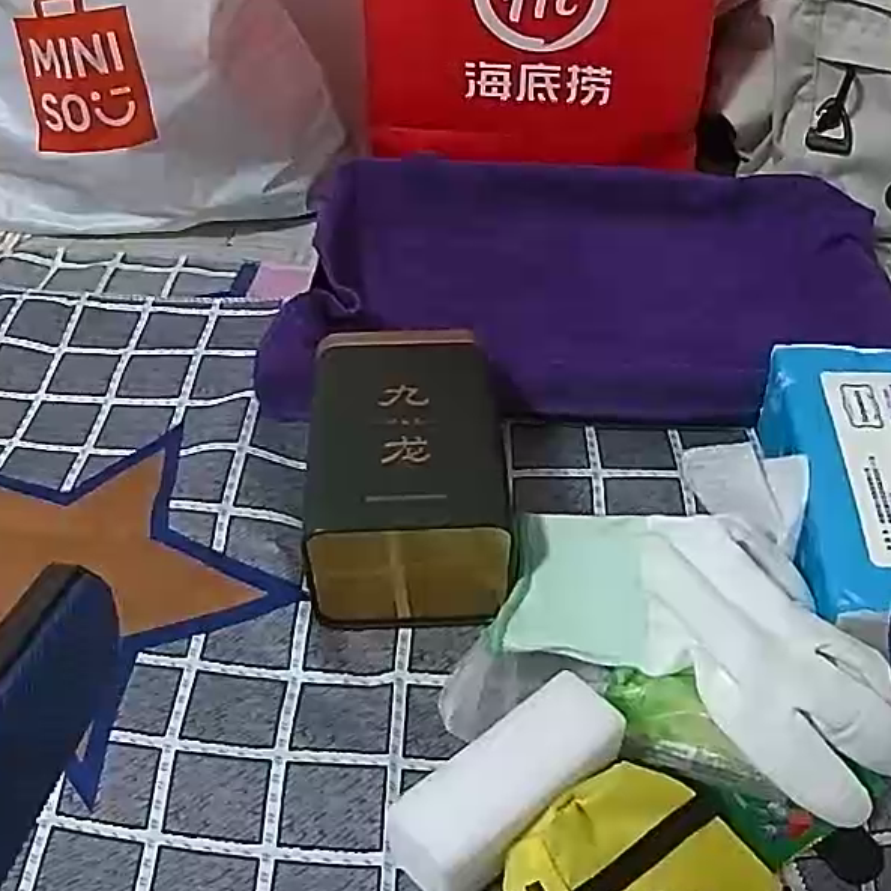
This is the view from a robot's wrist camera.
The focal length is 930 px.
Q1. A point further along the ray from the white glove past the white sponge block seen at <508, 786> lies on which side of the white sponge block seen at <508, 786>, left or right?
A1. left

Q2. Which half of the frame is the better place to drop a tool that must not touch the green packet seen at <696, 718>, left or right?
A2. left

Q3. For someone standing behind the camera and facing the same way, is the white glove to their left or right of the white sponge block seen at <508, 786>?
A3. right

